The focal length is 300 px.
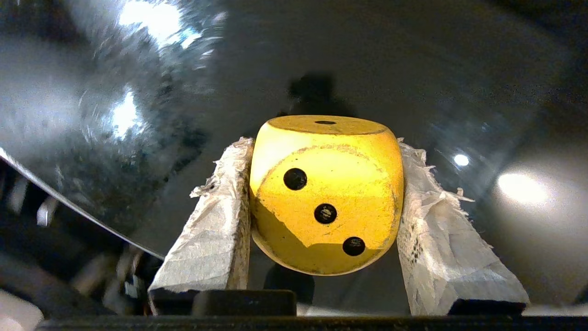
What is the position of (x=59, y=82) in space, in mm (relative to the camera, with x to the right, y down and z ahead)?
(-177, -63, 220)

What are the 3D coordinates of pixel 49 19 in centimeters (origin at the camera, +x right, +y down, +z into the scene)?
(-17.3, -10.5, 20.8)

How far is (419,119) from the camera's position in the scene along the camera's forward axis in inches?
8.49

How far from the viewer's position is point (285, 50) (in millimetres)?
208

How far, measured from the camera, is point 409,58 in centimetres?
20.5

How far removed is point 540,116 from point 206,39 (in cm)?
24.6

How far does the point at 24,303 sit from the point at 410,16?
0.39 meters

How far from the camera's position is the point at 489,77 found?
20.6 cm

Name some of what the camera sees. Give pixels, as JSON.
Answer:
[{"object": "yellow die", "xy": [326, 193]}]

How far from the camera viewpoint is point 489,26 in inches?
7.85

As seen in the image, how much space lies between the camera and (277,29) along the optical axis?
0.20 metres

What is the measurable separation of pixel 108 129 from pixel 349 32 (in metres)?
0.19

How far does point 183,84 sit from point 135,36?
4.6 centimetres

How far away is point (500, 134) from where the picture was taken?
0.711ft

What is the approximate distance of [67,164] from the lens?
23.6cm
